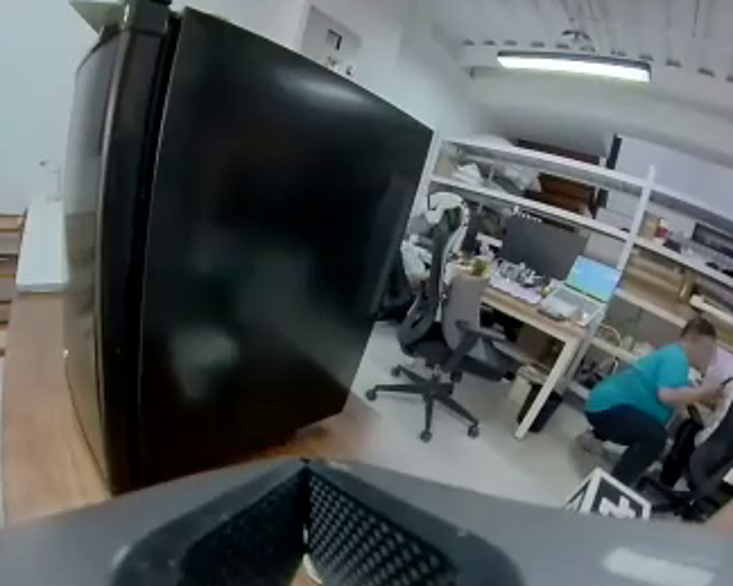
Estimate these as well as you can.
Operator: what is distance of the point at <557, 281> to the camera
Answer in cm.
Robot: About 245.3 cm
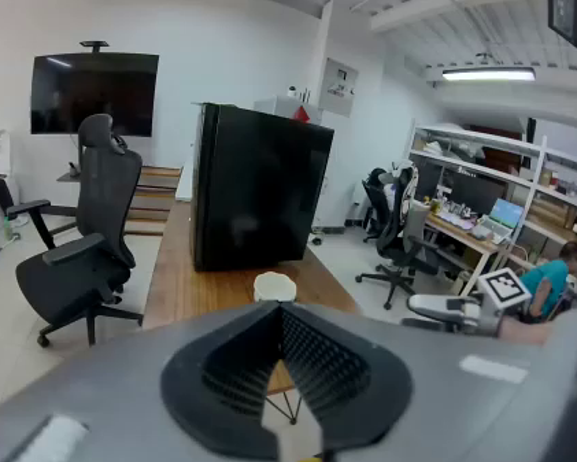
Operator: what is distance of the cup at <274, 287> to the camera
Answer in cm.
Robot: About 54.0 cm
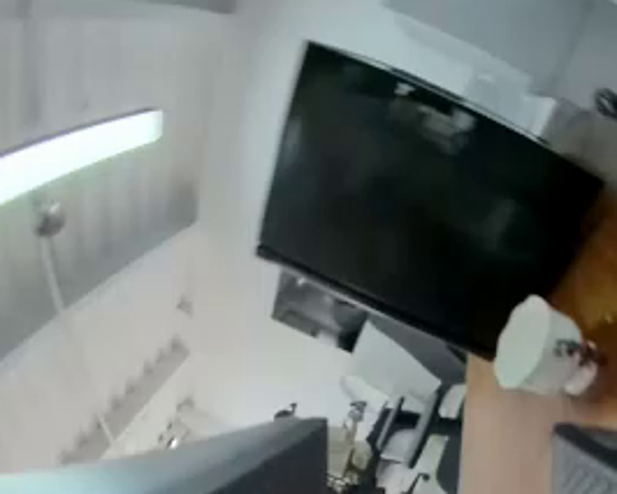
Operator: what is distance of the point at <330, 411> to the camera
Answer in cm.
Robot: About 359.3 cm
